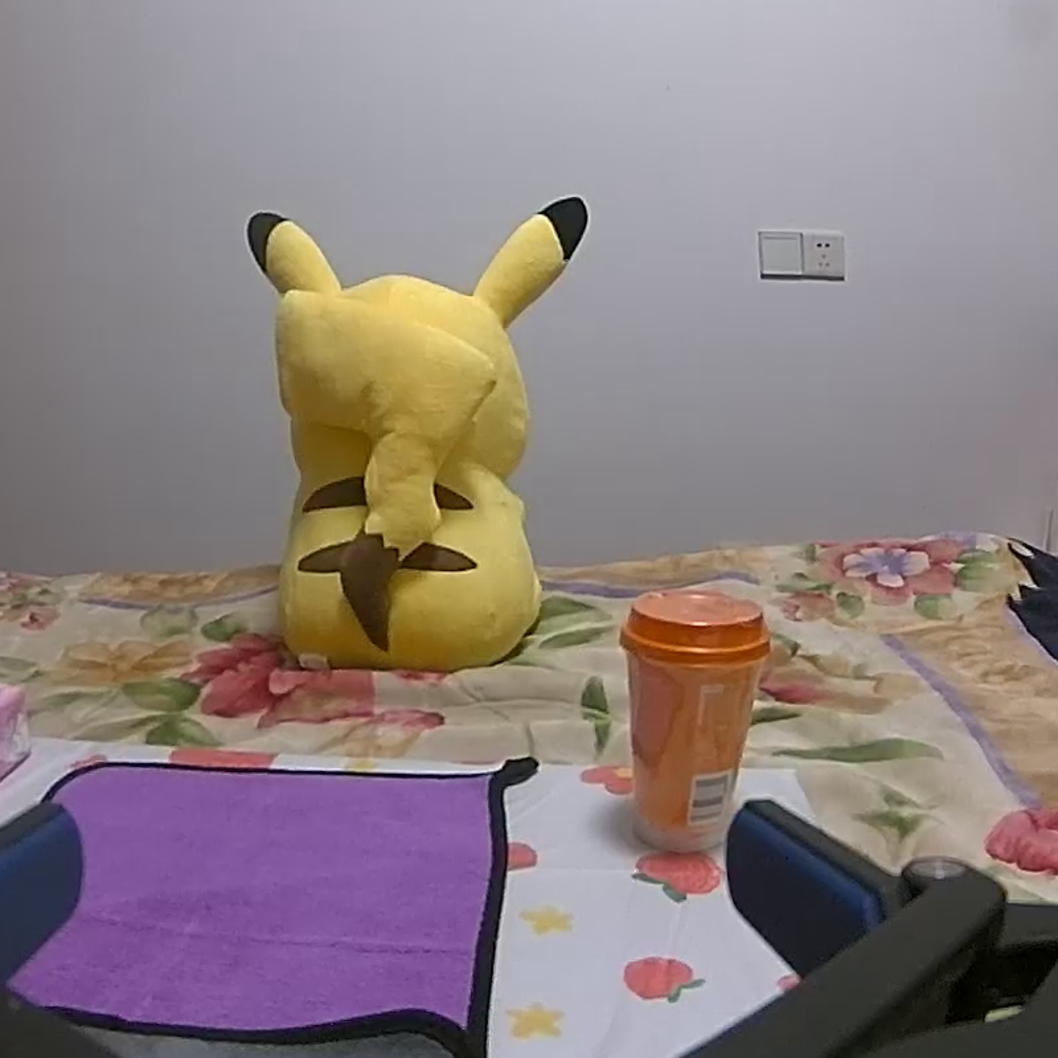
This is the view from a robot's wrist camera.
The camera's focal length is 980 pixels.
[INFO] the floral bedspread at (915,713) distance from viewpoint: 28 inches.
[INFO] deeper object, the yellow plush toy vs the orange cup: The yellow plush toy.
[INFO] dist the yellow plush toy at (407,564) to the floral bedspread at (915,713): 18 inches.
